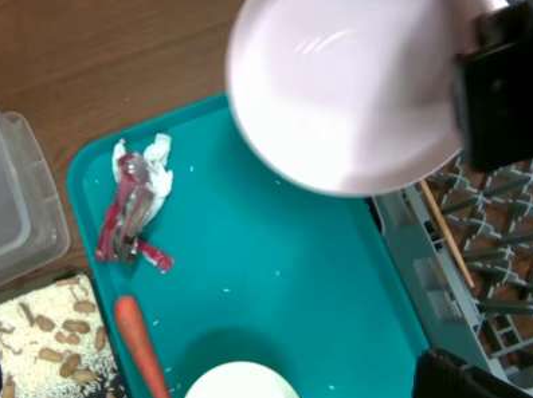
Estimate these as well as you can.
Input: Would the carrot be on the right or left hand side of a person looking over the camera's shoulder?
Output: left
Input: Does the left side of the frame lie nearer to the carrot than the right side does?
Output: yes
